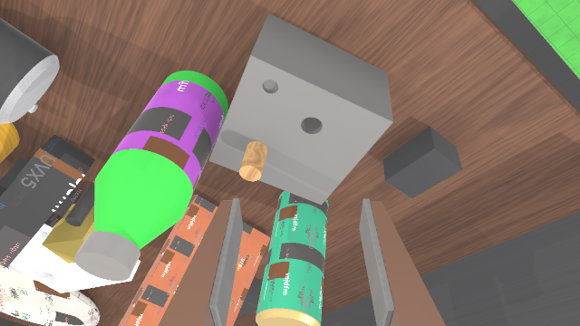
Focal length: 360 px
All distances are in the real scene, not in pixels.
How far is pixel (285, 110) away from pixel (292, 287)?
14 cm.
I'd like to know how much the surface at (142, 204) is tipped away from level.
63°.
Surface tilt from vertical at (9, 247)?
59°.
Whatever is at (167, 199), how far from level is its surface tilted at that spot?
64°.
